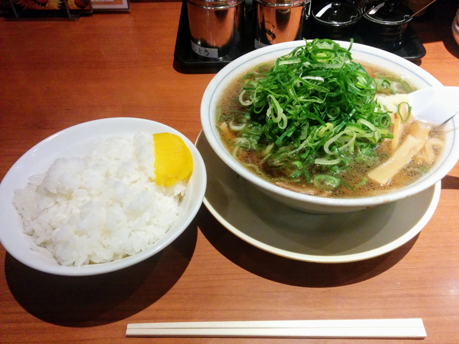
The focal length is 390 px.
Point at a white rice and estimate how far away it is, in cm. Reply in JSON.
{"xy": [99, 204], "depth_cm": 28.8}
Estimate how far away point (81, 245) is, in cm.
26.7
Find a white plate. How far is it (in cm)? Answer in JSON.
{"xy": [306, 226], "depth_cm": 31.2}
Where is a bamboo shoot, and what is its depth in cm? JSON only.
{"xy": [401, 155], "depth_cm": 31.7}
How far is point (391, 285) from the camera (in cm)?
29.2
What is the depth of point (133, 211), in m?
0.283
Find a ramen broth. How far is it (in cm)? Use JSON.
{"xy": [344, 174], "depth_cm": 31.0}
